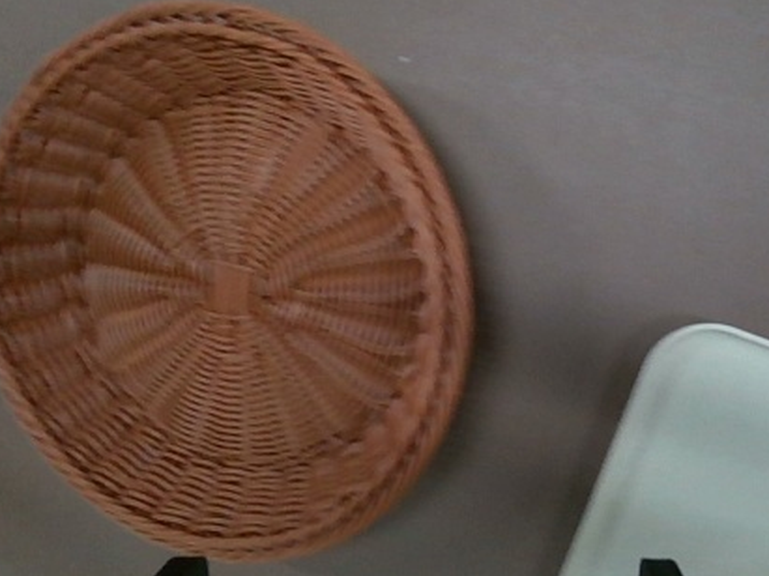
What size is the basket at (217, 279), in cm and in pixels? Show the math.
Real size ≈ 28.7 cm
Edges: (95, 28), (349, 535)
Size in the image = √((349 − 95)² + (535 − 28)²) = 567 px
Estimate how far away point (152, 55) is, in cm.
37.0
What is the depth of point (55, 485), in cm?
48.8
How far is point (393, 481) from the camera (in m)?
0.37
